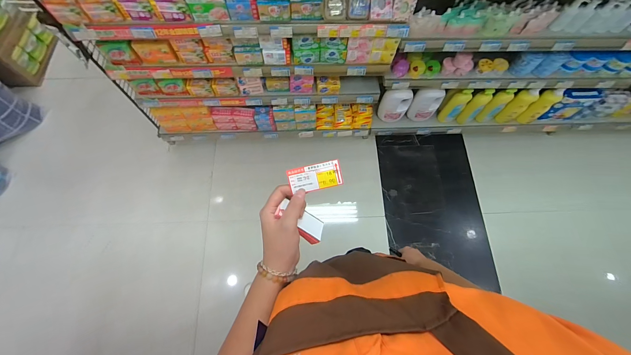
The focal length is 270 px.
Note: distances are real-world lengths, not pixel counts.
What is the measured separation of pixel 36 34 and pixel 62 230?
4.025 ft

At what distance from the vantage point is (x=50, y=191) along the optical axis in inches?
63.47

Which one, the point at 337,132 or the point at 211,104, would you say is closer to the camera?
the point at 211,104

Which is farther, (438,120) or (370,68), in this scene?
(438,120)

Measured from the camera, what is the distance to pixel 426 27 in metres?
0.983

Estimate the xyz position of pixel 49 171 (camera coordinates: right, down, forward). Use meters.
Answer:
(-1.597, -0.034, 1.621)

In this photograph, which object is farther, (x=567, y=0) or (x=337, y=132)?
(x=337, y=132)

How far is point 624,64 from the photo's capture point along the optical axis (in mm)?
1183

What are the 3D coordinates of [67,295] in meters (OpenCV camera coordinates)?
(-1.384, 0.661, 1.504)

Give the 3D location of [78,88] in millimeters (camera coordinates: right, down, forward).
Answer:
(-1484, -557, 1691)

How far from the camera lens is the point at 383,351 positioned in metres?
0.245

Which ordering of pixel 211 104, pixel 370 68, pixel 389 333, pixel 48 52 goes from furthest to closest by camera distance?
pixel 48 52, pixel 211 104, pixel 370 68, pixel 389 333

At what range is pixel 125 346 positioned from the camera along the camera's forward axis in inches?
52.80

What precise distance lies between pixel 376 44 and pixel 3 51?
6.685 feet

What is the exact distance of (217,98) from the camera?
126.6 centimetres

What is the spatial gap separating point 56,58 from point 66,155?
64.1cm

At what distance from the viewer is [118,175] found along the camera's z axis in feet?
6.450

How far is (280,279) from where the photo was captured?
1.262 feet

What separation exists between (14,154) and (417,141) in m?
2.299

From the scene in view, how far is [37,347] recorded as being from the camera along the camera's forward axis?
1351mm

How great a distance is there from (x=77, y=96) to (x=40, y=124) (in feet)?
0.848

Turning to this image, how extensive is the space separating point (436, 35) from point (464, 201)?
943 mm

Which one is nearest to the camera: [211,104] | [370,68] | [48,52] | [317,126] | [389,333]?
[389,333]
